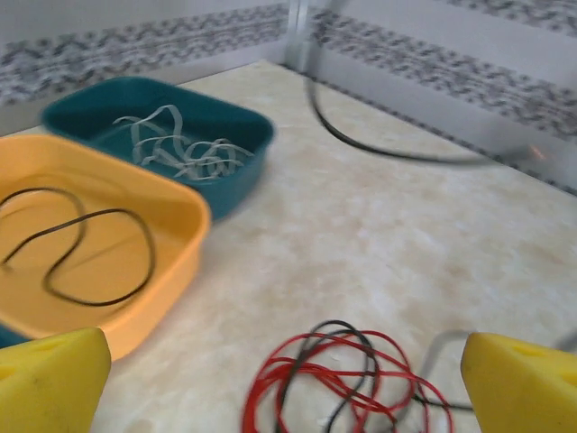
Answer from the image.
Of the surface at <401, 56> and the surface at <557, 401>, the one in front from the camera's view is the surface at <557, 401>.
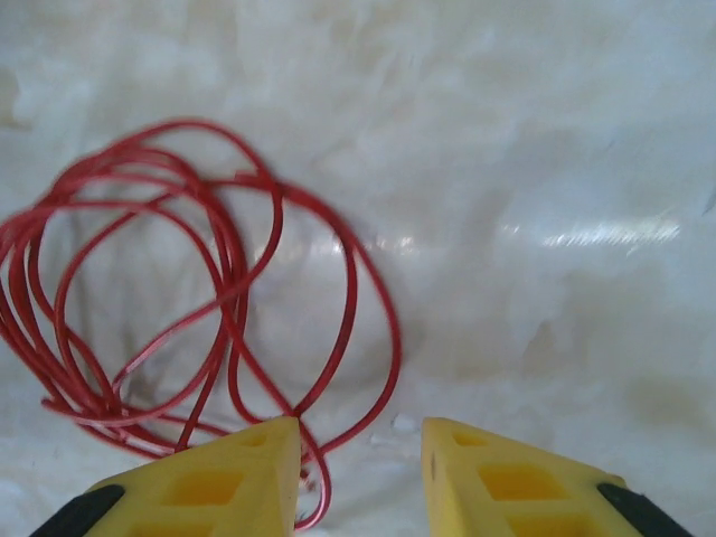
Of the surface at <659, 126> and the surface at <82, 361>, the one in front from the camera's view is the surface at <659, 126>.
